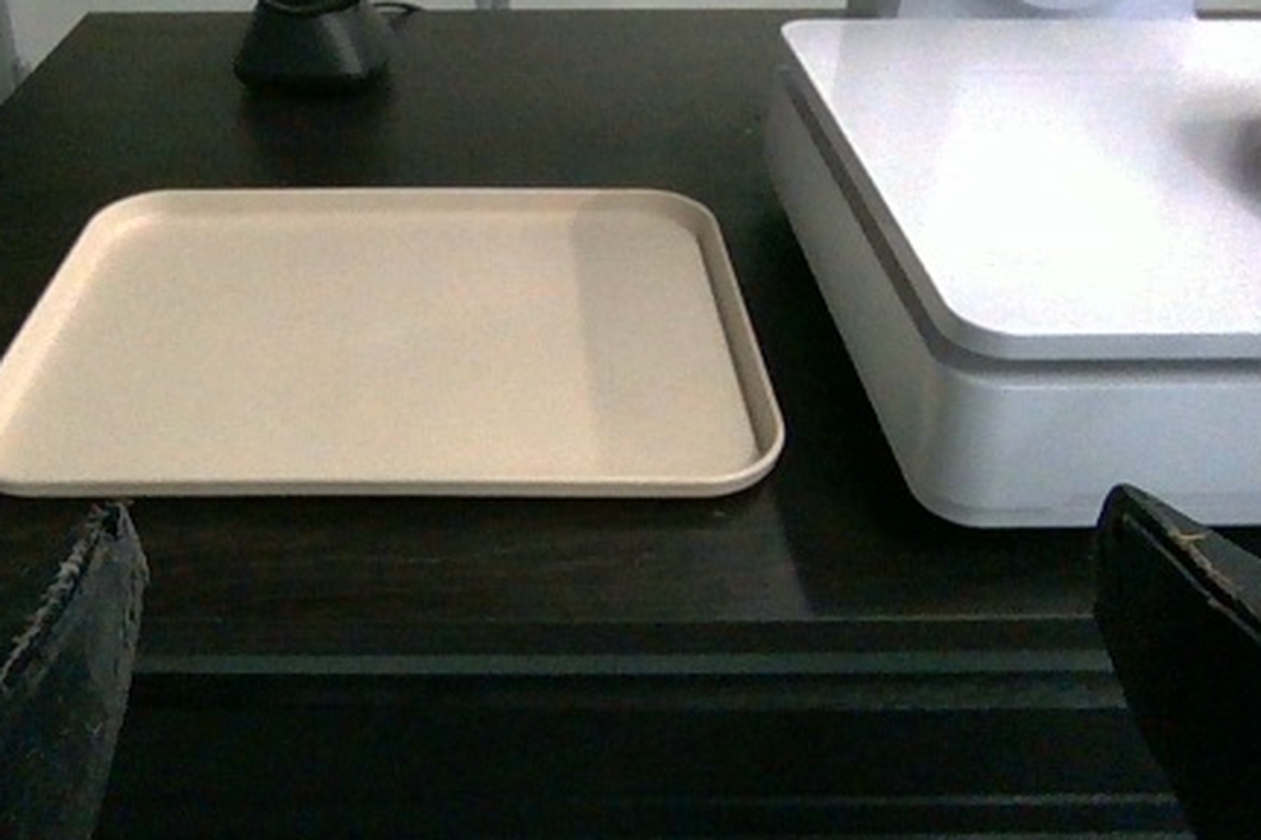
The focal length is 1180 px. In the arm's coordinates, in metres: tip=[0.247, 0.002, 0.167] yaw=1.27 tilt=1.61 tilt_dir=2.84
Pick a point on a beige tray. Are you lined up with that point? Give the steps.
Beige tray: pixel (378, 346)
Where the gripper would land if it went straight down: below the image
Error right in the image ~ -0.058 m
Error up in the image ~ 0.342 m
Image right, in the arm's axes = (cos(yaw), sin(yaw)) = (cos(1.27), sin(1.27)) = (0.296, 0.955)
Image up, in the arm's axes = (-sin(yaw), cos(yaw)) = (-0.955, 0.296)
Move = error right * image right + error up * image up = -0.058 * (0.296, 0.955) + 0.342 * (-0.955, 0.296) = (-0.344, 0.046) m
Goal = tip + move = (0.247, 0.002) + (-0.344, 0.046) = (-0.097, 0.048) m
Length of the move = sqrt((-0.344)**2 + 0.046**2) = 0.347 m
Lined up (within 0.02 m)? 0.347 >= 0.02, so no
